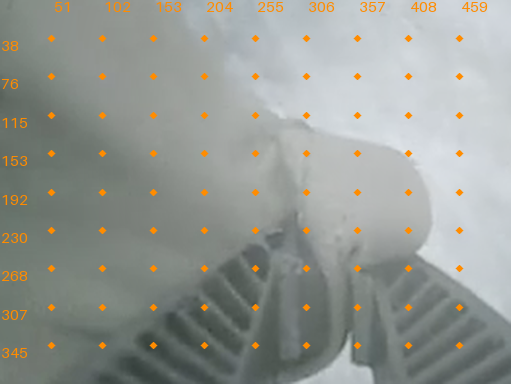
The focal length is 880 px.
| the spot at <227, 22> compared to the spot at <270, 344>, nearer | spot at <270, 344> |
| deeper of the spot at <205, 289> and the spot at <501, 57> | spot at <501, 57> |
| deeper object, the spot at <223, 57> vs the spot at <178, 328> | spot at <223, 57> |
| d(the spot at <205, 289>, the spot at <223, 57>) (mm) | 112 |
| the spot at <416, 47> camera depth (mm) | 225 |
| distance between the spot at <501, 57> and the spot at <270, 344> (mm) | 139 |
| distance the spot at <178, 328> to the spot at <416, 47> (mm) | 135 |
